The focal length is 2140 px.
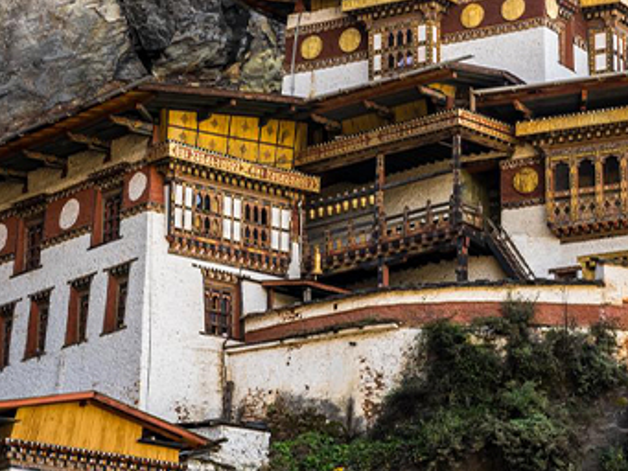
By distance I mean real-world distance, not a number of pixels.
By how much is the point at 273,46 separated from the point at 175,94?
1740 cm

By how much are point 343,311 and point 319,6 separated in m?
14.4

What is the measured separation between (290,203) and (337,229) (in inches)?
51.6

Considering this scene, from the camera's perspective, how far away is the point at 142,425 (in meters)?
41.6

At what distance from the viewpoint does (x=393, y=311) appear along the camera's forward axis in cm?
4565

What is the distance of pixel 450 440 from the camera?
41.3 m

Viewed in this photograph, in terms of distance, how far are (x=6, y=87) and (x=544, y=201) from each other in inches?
731

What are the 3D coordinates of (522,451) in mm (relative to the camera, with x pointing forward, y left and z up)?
(40703, -3954, -4109)

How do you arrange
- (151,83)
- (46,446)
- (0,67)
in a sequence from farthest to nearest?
(0,67) → (151,83) → (46,446)

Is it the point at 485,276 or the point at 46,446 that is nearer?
the point at 46,446

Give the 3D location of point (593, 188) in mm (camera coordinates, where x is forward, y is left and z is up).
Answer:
(49683, -6516, 1091)

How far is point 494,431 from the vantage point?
41.1m

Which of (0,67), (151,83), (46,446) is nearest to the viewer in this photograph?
(46,446)

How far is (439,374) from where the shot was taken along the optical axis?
44.1 m

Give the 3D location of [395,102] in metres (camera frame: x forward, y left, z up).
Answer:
(51.65, -1.96, 3.22)

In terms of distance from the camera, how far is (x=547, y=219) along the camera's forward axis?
49705 millimetres

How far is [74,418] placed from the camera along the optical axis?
134 ft

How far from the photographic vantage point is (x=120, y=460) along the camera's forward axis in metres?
41.0

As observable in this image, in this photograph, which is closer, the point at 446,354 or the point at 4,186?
the point at 446,354

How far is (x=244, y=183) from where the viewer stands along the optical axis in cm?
5019

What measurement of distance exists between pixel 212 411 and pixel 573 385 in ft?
26.7

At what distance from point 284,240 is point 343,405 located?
23.0 feet
